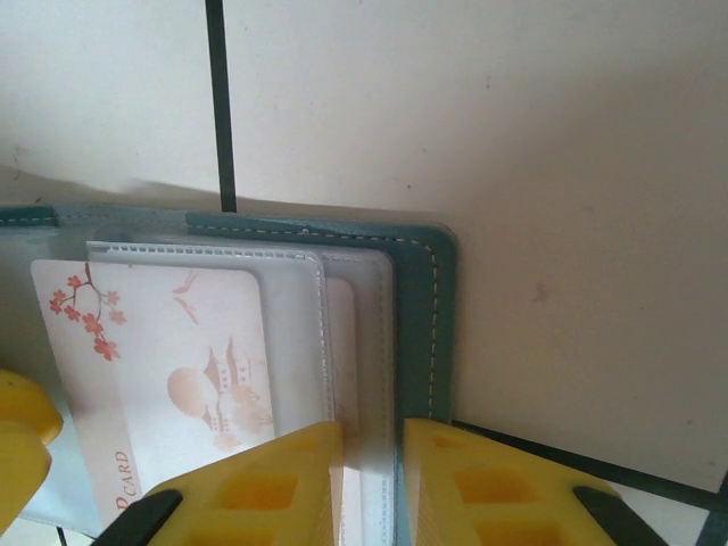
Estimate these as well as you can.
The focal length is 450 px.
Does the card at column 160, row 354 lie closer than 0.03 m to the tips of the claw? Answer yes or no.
No.
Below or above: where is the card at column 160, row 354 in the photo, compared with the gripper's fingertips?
Above.
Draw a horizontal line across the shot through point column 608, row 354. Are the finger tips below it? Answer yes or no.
Yes.
